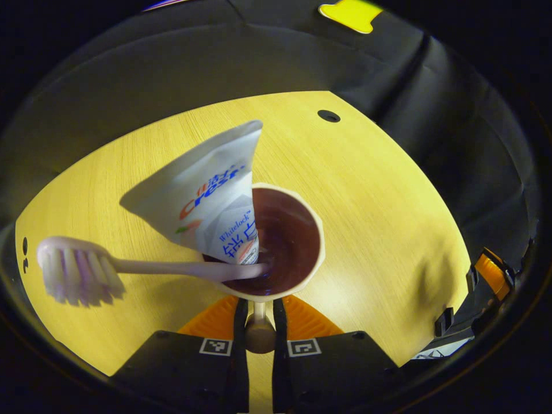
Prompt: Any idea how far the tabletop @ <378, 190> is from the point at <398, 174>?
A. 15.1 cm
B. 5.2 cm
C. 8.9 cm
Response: C

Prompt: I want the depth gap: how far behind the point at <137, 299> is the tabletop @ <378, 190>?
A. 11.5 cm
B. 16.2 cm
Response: A

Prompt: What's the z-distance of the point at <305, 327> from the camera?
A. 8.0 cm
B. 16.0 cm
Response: A

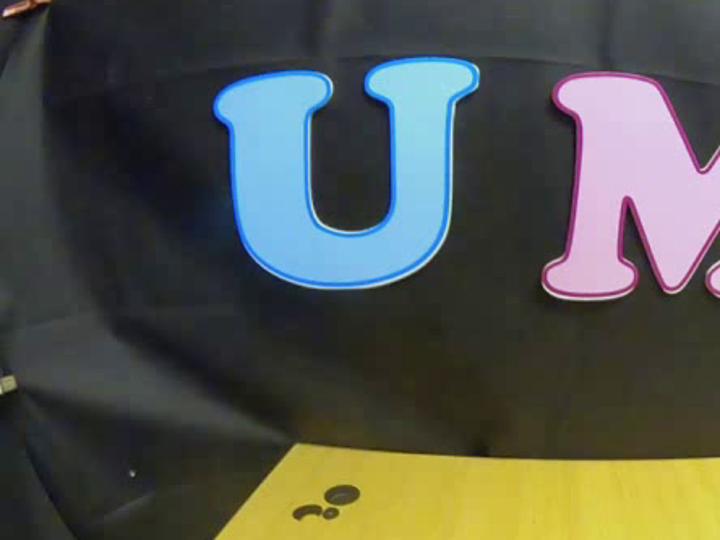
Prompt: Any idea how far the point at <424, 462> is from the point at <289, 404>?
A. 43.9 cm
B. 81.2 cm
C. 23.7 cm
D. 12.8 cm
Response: C

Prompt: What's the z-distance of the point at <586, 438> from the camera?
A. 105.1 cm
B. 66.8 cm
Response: B

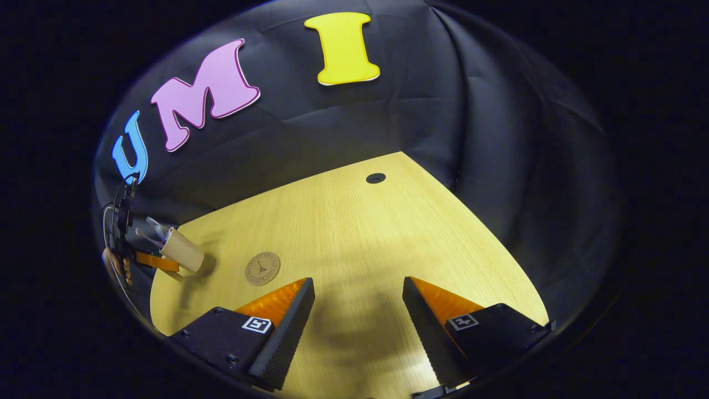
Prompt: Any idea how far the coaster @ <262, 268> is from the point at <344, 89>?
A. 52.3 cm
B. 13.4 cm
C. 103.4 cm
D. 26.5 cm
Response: A

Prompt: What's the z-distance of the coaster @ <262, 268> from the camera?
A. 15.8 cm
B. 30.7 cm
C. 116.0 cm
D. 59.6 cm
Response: B

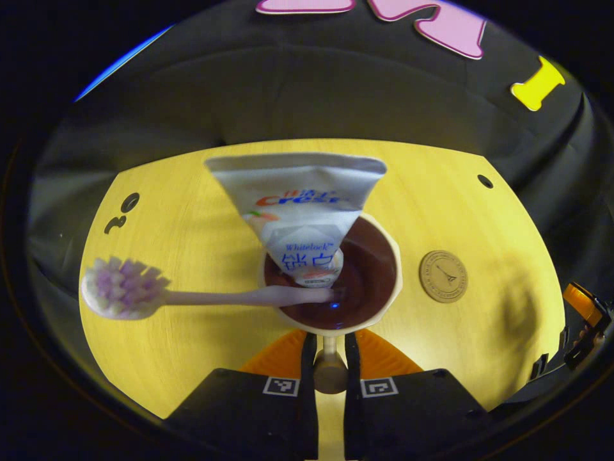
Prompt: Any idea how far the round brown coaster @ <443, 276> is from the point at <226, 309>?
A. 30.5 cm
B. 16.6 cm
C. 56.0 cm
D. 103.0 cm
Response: A

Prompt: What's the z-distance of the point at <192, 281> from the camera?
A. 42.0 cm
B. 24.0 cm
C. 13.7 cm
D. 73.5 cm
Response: B

